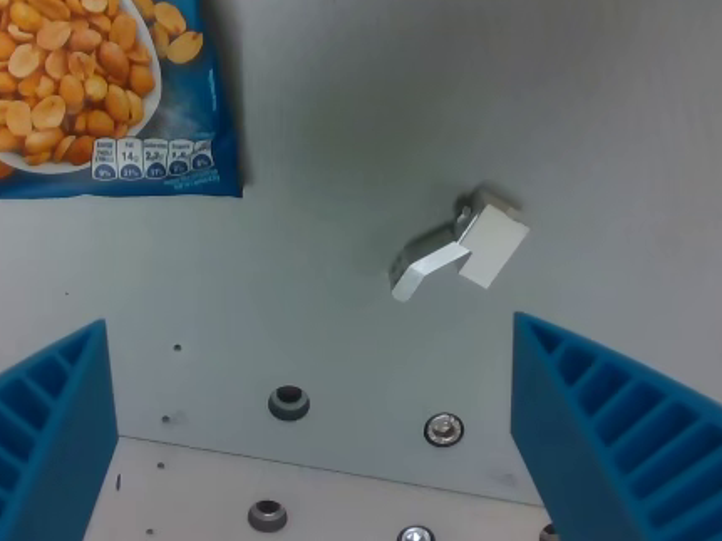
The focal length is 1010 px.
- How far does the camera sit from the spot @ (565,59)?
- The depth is 0.402m.
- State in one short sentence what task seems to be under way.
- The open gripper seems to be positioned to pick something up from the tabletop, though it isn't holding anything yet.
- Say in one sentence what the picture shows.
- The picture shows a grey work surface with a blue peanut packet and a small bent metal piece, seen from above between two blue gripper fingers.
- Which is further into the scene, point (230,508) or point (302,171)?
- Point (230,508), by depth.
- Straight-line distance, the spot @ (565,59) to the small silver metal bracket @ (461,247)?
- About 0.082m.
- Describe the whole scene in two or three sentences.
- A smooth grey surface holds a blue packet with peanuts pictured on it at the top left and a small bent silver metal piece right of centre. Two blue ribbed gripper fingers reach in from the lower left and lower right. Between them, near the bottom, the surface has round metal fittings, small holes and a seam.
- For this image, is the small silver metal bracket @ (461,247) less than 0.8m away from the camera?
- yes
